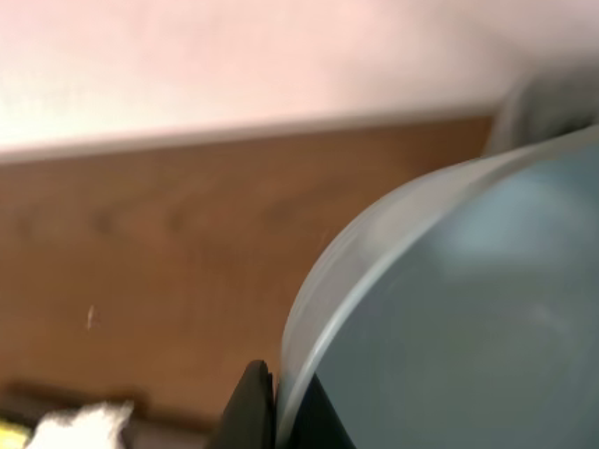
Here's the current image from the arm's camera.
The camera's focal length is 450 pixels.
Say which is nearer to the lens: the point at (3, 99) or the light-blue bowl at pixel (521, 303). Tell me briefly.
It looks like the light-blue bowl at pixel (521, 303) is nearer.
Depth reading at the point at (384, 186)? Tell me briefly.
About 43.2 cm from the camera.
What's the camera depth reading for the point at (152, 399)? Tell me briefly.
The depth is 39.7 cm.
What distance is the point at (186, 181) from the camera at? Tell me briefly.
48.5 cm.
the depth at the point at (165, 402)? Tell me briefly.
About 39.3 cm from the camera.
